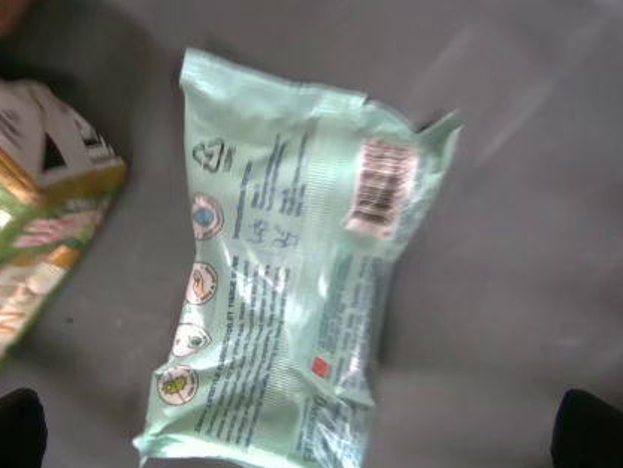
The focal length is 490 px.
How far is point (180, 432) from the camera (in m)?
0.145
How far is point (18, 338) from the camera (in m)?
0.163
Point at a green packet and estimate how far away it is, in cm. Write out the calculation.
Position in the image: (315, 171)
Endpoints: (230, 459), (324, 87)
Apparent size = √((324 − 230)² + (459 − 87)²) = 384 px
True size ≈ 11.7 cm
Distance = focal length × true size ÷ apparent size = 490 × 11.7 ÷ 384 = 14.9 cm
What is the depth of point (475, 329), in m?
0.167
